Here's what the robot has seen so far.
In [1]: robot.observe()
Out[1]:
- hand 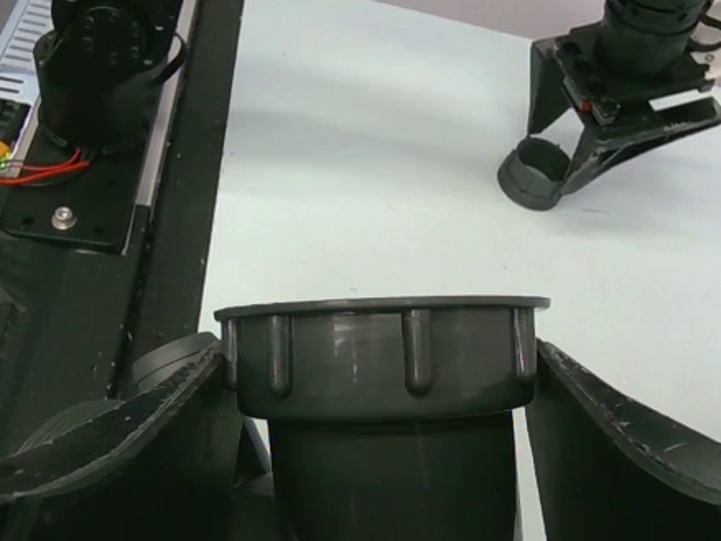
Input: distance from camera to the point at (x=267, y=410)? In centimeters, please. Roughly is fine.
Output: 12 cm
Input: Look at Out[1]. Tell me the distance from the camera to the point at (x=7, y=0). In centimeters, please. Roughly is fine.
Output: 52 cm
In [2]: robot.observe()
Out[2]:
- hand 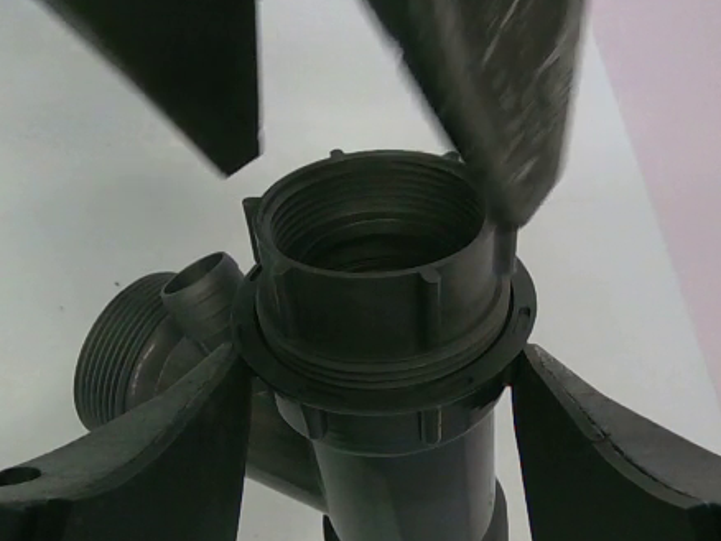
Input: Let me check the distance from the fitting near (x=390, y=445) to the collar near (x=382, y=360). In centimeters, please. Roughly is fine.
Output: 2 cm
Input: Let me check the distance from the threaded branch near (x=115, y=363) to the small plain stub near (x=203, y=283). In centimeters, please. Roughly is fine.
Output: 4 cm
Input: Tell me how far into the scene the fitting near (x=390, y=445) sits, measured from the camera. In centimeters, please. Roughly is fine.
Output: 13 cm
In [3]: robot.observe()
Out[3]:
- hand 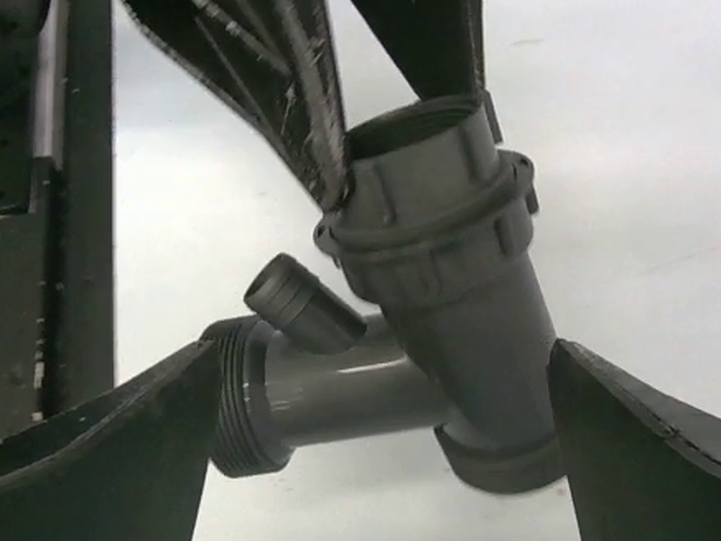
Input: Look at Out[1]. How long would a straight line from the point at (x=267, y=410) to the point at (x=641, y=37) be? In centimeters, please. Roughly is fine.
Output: 38 cm
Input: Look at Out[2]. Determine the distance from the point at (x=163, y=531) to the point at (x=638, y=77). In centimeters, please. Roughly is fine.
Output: 70 cm
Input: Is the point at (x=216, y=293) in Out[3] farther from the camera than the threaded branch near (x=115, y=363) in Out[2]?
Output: Yes
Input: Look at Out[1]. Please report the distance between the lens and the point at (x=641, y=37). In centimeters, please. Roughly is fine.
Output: 40 cm
